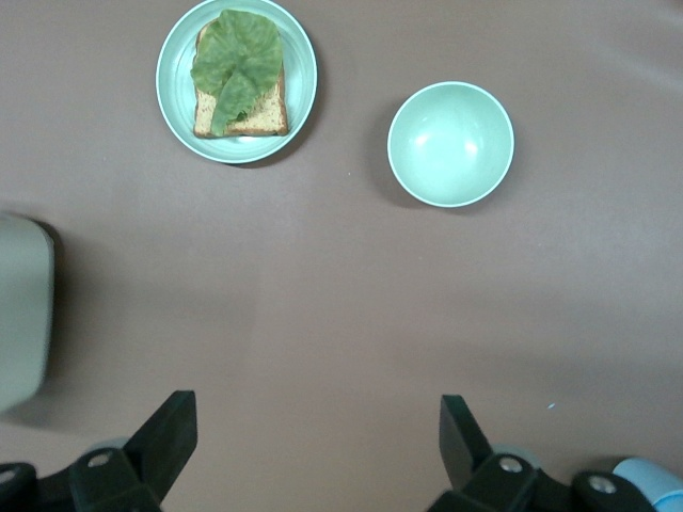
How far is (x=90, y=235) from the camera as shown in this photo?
1.799 ft

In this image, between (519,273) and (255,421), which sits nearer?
(519,273)

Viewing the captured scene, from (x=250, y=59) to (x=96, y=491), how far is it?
48.9cm

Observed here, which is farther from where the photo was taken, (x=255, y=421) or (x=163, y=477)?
(x=255, y=421)

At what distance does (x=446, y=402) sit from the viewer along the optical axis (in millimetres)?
143

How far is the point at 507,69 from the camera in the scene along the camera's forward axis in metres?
0.487

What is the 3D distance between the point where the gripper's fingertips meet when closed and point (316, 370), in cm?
37.8

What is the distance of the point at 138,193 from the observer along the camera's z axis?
1.767 ft

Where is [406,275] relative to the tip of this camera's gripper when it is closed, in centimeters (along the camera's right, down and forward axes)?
(8.6, -4.3, 35.0)

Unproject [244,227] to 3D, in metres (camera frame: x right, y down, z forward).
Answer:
(-0.128, -0.042, 0.529)

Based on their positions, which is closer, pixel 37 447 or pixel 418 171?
pixel 418 171

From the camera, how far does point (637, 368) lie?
0.497 m

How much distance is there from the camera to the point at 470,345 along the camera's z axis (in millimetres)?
513

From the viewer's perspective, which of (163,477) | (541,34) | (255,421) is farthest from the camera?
(255,421)

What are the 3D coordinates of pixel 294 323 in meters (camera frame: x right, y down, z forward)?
(-0.065, 0.081, 0.531)

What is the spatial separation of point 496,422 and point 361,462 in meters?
0.180

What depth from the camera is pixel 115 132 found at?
0.535m

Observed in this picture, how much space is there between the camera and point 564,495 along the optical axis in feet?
0.325

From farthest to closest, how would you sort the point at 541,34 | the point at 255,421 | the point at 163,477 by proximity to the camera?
the point at 255,421, the point at 541,34, the point at 163,477

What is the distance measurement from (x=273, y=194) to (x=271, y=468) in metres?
0.361

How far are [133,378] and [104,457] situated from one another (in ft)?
1.691

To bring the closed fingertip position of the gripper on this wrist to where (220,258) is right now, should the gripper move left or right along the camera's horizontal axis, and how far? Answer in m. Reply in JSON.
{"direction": "left", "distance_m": 0.151}

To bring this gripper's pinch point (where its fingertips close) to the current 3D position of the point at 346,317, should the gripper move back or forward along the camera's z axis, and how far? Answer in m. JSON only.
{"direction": "forward", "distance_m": 0.360}

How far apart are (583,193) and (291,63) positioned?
0.382 meters

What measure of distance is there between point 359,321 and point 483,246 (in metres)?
0.179

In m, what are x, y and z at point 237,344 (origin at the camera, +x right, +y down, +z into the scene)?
(-0.140, 0.109, 0.540)

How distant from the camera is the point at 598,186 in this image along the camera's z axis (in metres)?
0.487
